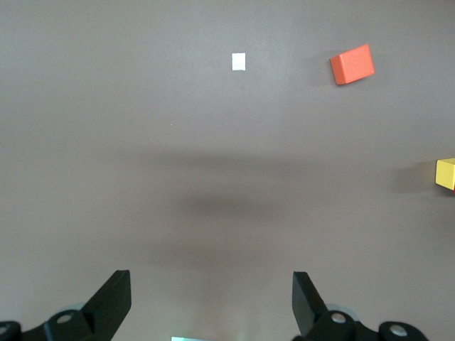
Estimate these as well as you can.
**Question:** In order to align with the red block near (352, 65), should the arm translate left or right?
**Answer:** right

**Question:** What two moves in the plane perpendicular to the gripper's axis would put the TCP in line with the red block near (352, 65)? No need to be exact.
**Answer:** right by 21 cm, up by 22 cm

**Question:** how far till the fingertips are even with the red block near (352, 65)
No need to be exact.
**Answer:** 31 cm

